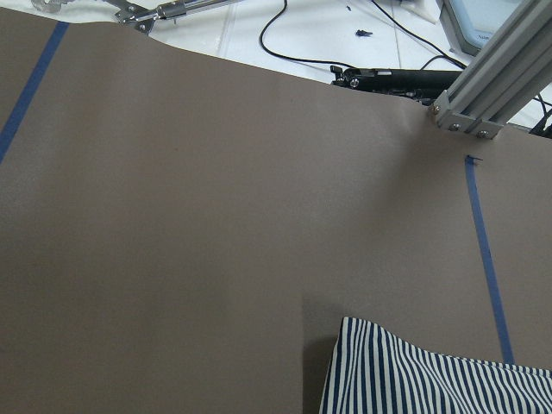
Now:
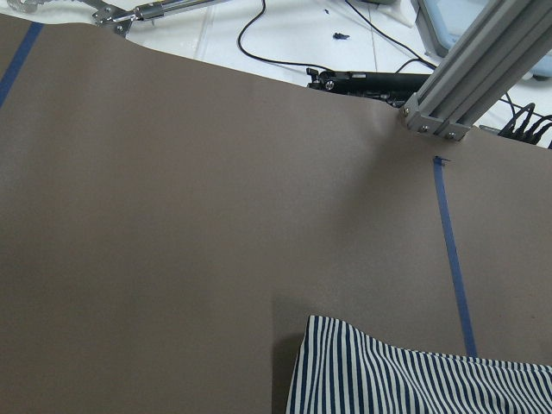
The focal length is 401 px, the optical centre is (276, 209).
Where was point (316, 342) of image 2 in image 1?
[350, 344]
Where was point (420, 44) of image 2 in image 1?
[444, 40]
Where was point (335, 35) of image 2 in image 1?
[357, 32]
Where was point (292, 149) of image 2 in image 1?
[320, 148]
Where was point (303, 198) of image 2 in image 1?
[331, 198]
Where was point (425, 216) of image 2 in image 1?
[457, 217]
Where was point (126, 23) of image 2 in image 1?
[148, 22]
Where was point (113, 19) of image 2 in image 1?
[136, 18]
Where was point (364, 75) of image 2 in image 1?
[389, 72]
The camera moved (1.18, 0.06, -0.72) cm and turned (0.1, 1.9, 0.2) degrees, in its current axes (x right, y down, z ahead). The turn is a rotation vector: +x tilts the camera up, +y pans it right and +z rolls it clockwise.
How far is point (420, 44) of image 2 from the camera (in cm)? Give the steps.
In image 1: (444, 40)
Lens distortion: small
Corrected for the turn = (444, 40) rotated by (-0.1, -1.9, -0.2) degrees = (428, 42)
Disparity in x = 428 - 420 = 8 px, too small to triangulate
Depth by eye: about 69.6 cm
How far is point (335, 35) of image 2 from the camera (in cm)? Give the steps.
In image 1: (357, 32)
Lens distortion: small
Corrected for the turn = (357, 32) rotated by (-0.1, -1.9, -0.2) degrees = (343, 34)
Disparity in x = 343 - 335 = 8 px, too small to triangulate
Depth by eye: about 64.4 cm
